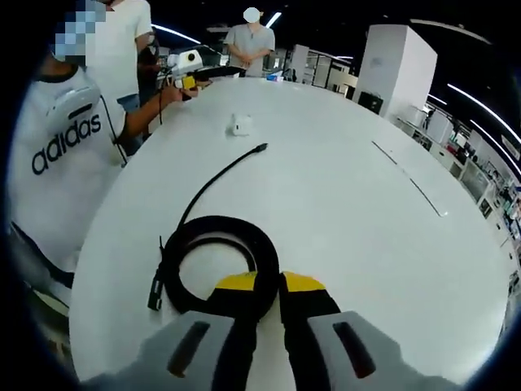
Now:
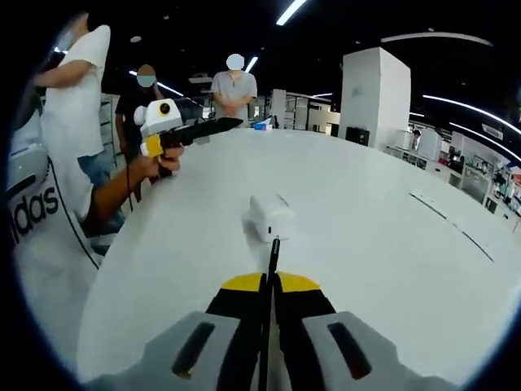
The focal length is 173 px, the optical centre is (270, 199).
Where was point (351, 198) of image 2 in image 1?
[309, 128]
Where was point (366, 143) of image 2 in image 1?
[377, 111]
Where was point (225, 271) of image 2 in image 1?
[210, 142]
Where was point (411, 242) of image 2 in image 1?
[339, 156]
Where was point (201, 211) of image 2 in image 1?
[205, 123]
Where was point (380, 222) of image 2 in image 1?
[320, 142]
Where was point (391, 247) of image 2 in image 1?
[317, 152]
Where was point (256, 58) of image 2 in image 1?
[280, 14]
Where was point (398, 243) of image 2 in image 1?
[325, 153]
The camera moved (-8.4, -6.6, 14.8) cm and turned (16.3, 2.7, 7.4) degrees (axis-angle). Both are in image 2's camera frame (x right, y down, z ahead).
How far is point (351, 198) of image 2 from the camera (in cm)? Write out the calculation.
Match in image 1: (309, 128)
Lens distortion: too large to triangulate
Depth ≈ 28.9 cm
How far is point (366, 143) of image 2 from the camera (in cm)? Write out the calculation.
Match in image 1: (377, 111)
Lens distortion: too large to triangulate
Depth ≈ 243.5 cm
